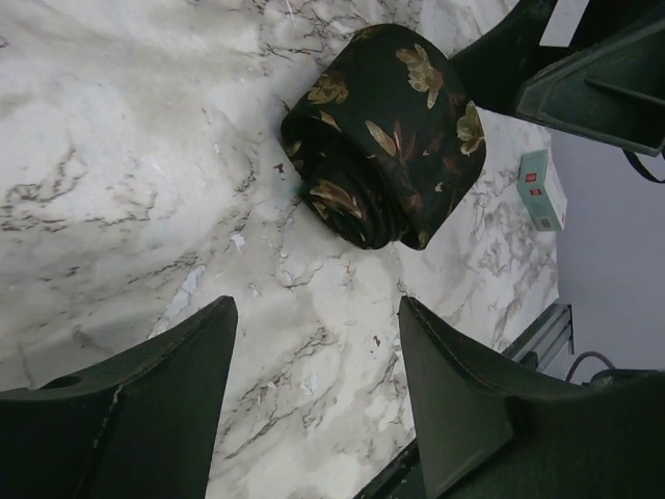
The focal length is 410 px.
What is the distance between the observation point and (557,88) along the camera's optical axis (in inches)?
7.51

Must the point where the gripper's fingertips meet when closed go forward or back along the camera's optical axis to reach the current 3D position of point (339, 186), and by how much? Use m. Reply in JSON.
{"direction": "forward", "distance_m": 0.053}

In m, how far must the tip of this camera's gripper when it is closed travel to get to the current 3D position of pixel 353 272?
0.116

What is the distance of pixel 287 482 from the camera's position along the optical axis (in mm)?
220

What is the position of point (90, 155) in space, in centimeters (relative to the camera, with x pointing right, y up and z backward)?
(-8.9, 3.6, -14.7)

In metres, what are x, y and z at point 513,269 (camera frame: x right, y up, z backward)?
(0.223, -0.019, -0.508)

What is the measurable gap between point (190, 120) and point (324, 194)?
69mm

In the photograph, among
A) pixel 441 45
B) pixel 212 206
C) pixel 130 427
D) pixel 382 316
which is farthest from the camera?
pixel 441 45

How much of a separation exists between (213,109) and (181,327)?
0.115 m

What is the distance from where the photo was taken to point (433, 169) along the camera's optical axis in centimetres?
20.9

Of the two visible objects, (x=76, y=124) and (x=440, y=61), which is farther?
(x=440, y=61)

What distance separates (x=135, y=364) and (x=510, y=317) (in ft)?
1.602

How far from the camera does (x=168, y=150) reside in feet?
0.556

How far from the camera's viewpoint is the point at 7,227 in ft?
0.423

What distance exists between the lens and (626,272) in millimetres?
638

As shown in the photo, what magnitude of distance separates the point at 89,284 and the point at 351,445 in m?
0.190

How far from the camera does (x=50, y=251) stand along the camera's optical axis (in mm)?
138

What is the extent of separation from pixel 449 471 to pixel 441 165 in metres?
0.159

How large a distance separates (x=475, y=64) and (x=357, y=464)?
27.8 cm

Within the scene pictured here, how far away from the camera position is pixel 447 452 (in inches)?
3.47

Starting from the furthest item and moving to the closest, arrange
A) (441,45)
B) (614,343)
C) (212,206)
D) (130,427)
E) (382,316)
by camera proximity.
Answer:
(614,343), (441,45), (382,316), (212,206), (130,427)

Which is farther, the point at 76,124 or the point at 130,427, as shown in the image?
the point at 76,124

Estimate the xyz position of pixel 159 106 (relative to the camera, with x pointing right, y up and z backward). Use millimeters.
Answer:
(-73, 61, -166)

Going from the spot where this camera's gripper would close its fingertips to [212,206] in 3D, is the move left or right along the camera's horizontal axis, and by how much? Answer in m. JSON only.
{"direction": "left", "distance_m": 0.050}

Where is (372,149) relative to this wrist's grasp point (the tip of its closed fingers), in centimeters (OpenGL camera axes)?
(2.3, 6.6, -3.3)

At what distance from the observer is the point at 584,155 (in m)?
0.641

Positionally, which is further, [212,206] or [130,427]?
[212,206]
